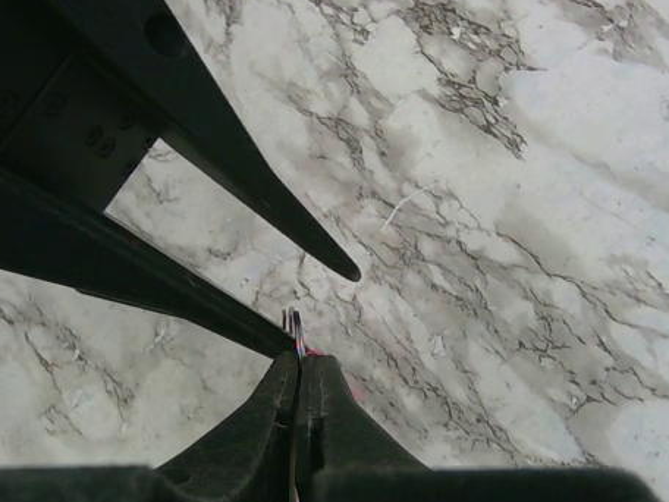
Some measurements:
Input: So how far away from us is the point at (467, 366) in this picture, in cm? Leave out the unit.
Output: 29.8
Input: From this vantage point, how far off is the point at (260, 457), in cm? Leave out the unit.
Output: 7.9
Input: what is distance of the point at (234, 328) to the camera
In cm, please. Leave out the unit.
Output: 14.5
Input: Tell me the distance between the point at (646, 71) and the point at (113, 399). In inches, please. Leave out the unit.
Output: 14.0
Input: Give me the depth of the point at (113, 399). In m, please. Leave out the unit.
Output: 0.325
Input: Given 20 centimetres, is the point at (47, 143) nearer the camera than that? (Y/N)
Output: Y
